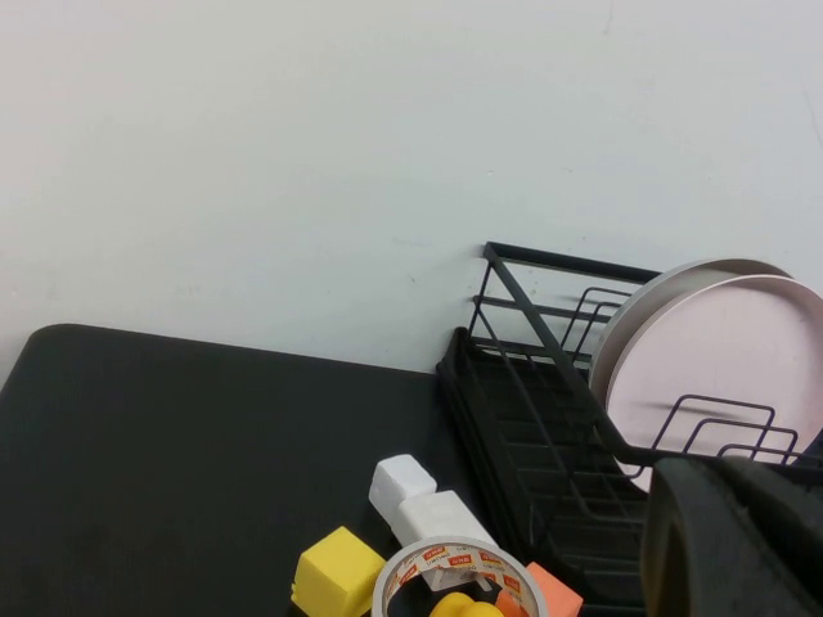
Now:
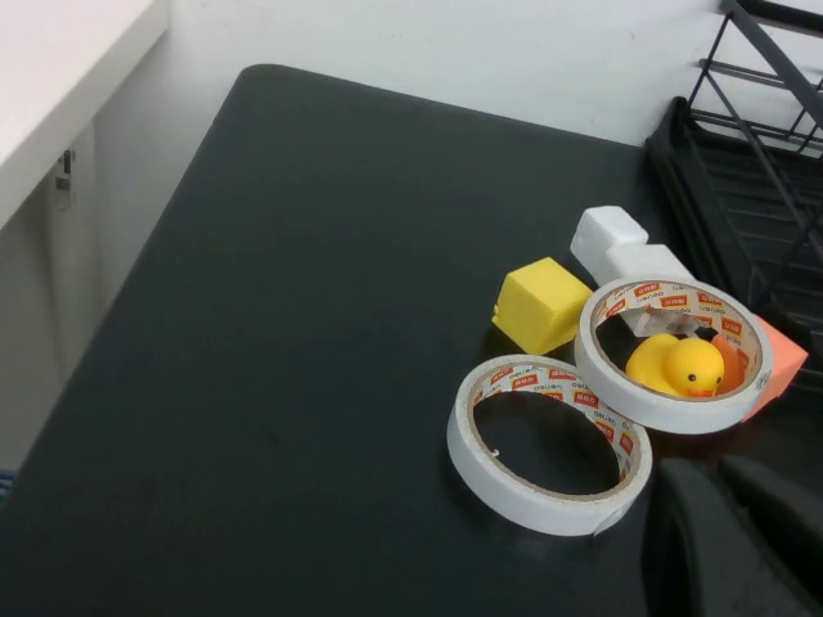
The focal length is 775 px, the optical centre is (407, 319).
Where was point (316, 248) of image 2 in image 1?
[105, 540]
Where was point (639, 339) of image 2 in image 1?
[436, 597]
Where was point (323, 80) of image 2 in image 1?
[119, 336]
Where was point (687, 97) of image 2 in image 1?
[467, 326]
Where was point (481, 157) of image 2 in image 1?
[281, 404]
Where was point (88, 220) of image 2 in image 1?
out of view
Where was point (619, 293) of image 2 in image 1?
[409, 561]
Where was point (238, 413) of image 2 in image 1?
out of view
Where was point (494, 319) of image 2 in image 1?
[293, 597]
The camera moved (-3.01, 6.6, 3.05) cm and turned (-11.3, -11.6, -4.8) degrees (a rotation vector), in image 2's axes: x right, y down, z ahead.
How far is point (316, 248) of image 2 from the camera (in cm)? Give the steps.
Same point in image 1: (105, 540)
Lens distortion: small
With the camera's turn undone = (105, 540) rotated by (11.3, 11.6, 4.8) degrees = (272, 356)
Shift in y = 356 - 248 = 108 px
Pixels from centre = 356 - 319 = 37 px
Depth = (focal length × move down - pixels from centre × move ahead) / shift = (775 × 6.6 - 37 × 3.05) / 108 = (5115 - 112.85) / 108 = 5002.15 / 108 = 46.3 cm
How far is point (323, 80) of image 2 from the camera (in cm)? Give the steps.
Same point in image 1: (119, 336)
Lens distortion: small
With the camera's turn undone = (119, 336) rotated by (11.3, 11.6, 4.8) degrees = (290, 167)
Shift in y = 167 - 80 = 87 px
Pixels from centre = 167 - 319 = -152 px
Depth = (focal length × move down - pixels from centre × move ahead) / shift = (775 × 6.6 - (-152) × 3.05) / 87 = (5115 - (-463.6)) / 87 = 5578.6 / 87 = 64.1 cm
